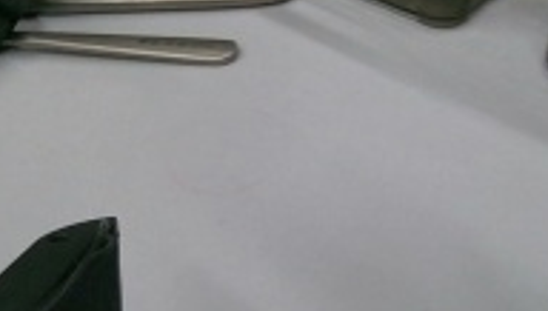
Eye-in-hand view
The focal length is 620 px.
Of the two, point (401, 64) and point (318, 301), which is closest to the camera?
point (318, 301)
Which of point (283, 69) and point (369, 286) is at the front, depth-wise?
point (369, 286)
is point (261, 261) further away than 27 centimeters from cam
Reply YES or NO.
NO
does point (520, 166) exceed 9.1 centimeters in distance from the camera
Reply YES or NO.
YES
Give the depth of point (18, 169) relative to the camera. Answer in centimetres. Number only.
20.5
